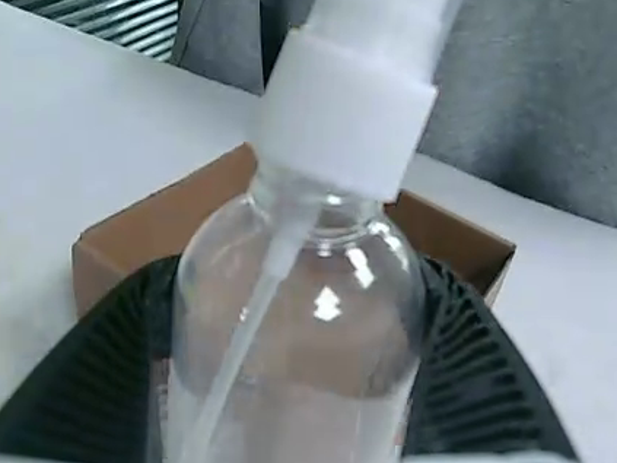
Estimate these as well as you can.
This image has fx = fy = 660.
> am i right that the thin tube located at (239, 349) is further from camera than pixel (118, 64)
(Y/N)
N
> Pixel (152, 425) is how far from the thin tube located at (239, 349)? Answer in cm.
roughly 1.9 centimetres
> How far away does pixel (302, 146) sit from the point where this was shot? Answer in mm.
That's 95 millimetres.
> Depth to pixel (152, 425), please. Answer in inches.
About 3.8 inches.
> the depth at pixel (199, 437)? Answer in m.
Its depth is about 0.126 metres.
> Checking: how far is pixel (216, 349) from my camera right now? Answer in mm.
112 millimetres or so.
